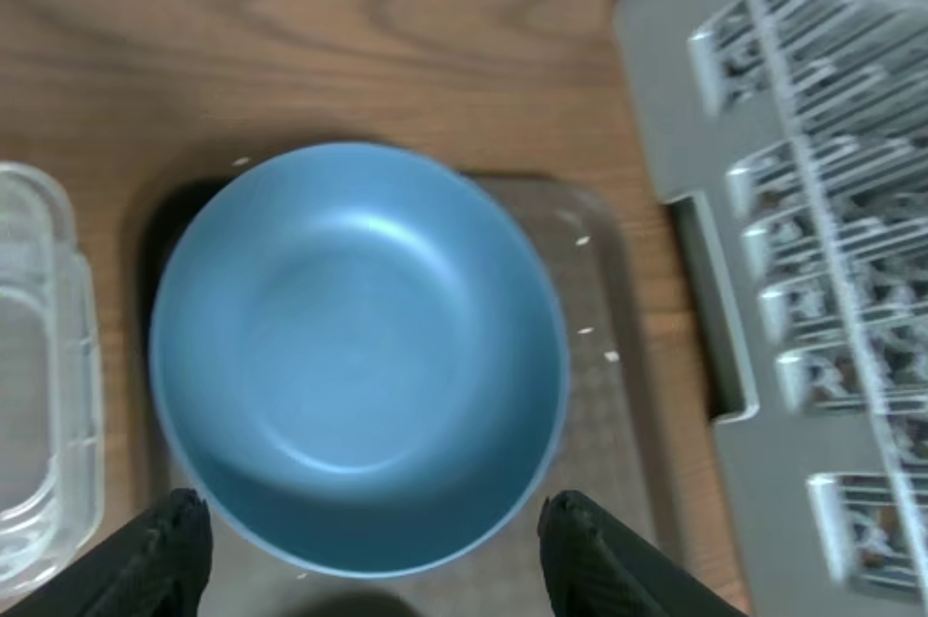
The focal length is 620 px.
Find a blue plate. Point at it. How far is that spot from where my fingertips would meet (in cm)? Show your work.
Where the fingertips would meet: pixel (368, 523), depth ≈ 9.5 cm
Blue plate: pixel (362, 373), depth ≈ 33.0 cm
Ahead = object depth - fingertip depth = 33.0 - 9.5 = 23.5 cm
Right of the fingertips ≈ -0.5 cm
Down from the fingertips ≈ 0.3 cm
Total distance = sqrt(ahead^2 + right^2 + down^2) = sqrt(23.5^2 + (-0.5)^2 + 0.3^2) = 23.5 cm
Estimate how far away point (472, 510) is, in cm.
29.4
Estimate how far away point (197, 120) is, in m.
0.335
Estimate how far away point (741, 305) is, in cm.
37.9
